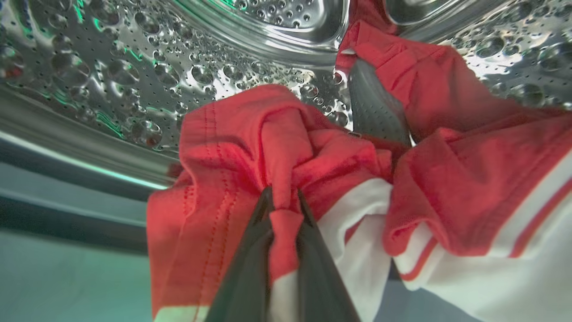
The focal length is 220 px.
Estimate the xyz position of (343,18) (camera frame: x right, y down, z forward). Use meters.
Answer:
(0.077, -0.206, 0.288)

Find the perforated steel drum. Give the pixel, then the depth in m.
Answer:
(133, 76), 0.222 m

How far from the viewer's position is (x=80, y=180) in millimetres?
98

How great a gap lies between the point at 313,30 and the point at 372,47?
0.10 metres

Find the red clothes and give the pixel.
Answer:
(268,147)

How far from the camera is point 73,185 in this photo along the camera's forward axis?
0.10 metres

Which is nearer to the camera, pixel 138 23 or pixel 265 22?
pixel 138 23

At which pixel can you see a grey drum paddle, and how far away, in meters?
(375, 112), 0.225 meters

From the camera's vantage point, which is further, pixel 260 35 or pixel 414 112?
pixel 260 35

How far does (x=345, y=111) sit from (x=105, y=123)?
259mm

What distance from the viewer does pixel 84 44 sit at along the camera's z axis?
191 mm

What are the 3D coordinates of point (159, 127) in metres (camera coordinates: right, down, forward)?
(-0.131, -0.046, 0.225)

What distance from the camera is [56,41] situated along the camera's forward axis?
0.17 metres

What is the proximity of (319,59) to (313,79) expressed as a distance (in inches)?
1.51

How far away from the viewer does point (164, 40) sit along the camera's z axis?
254 mm

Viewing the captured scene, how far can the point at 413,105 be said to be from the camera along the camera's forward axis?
21.3 centimetres

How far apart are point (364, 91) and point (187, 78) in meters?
0.21

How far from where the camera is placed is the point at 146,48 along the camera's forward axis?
237mm

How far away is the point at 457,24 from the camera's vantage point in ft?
0.83
